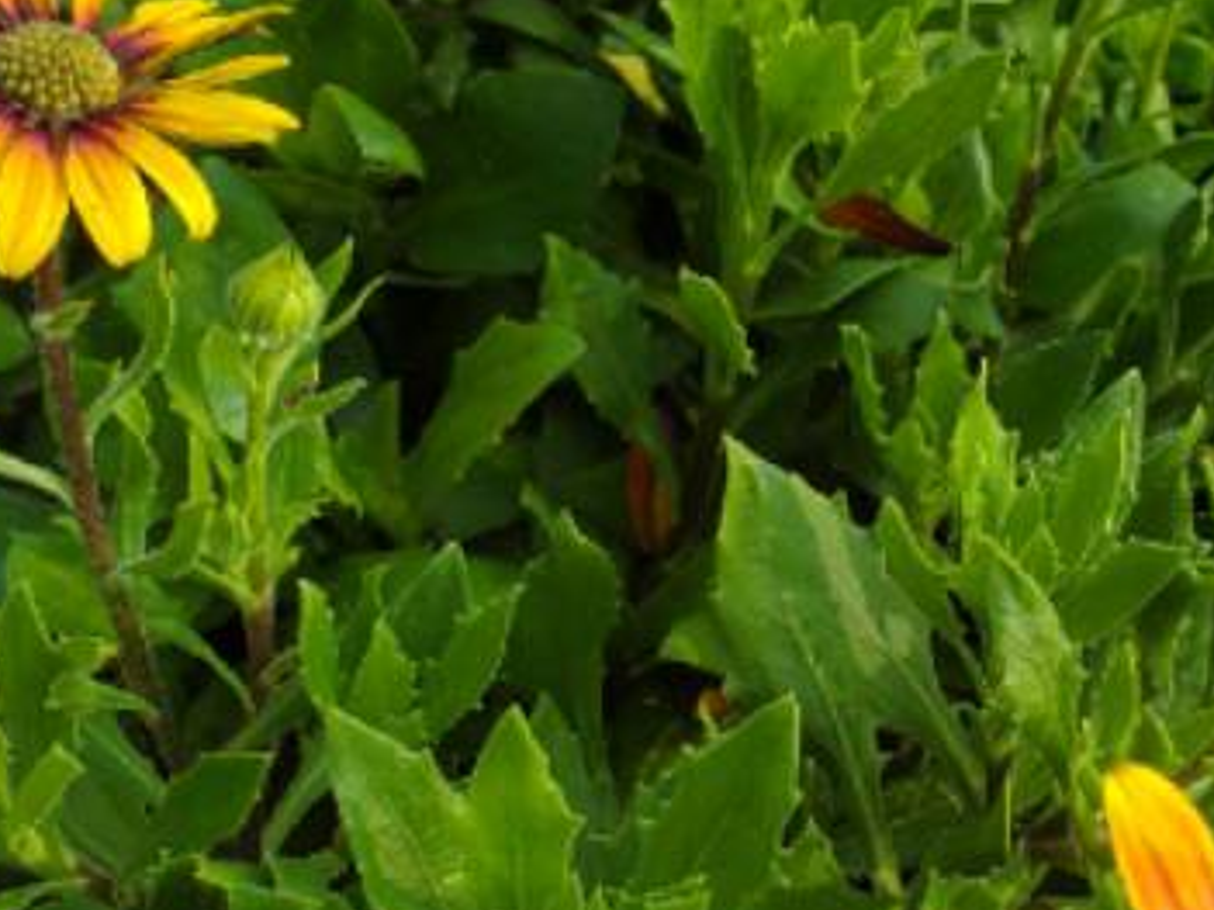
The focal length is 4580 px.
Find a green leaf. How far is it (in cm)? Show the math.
Pixel: (824, 628)
Opposite edges: (731, 448), (966, 783)
Span in pixels = sqrt((966 - 731)^2 + (783 - 448)^2) = 409 px
Actual span ≈ 3.8 cm
Depth = focal length * actual span / span in pixels = 4580 * 3.8 / 409 = 42.6 cm
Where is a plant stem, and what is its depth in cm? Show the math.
Pixel: (91, 499)
Opposite edges: (36, 271), (167, 762)
Span in pixels = sqrt((167 - 36)^2 + (762 - 271)^2) = 508 px
Actual span ≈ 4.6 cm
Depth = focal length * actual span / span in pixels = 4580 * 4.6 / 508 = 41.5 cm
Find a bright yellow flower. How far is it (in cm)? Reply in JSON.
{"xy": [25, 98], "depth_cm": 40.2}
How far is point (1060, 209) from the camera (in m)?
0.500
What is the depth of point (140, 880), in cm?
43.4
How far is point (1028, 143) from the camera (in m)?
0.506
